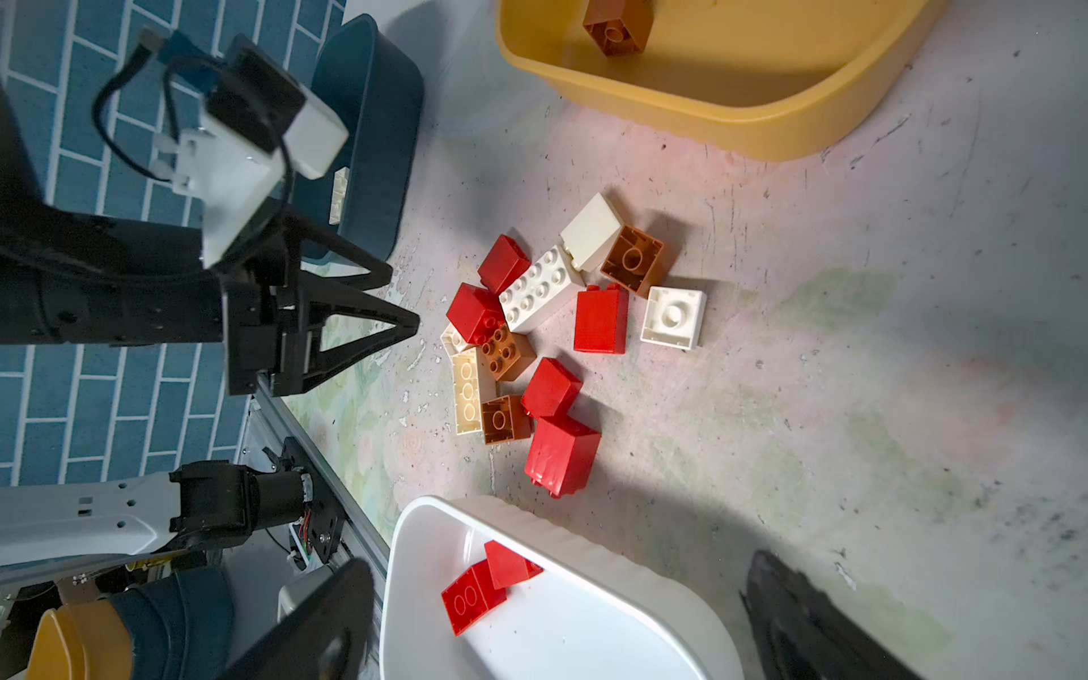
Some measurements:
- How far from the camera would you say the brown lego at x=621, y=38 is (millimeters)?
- Its depth is about 257 mm.
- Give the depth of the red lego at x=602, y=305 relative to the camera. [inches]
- Around 9.9 in.
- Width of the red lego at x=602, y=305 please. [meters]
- It measures about 0.034 m.
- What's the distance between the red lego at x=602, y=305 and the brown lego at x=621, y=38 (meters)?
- It comes to 0.168 m.
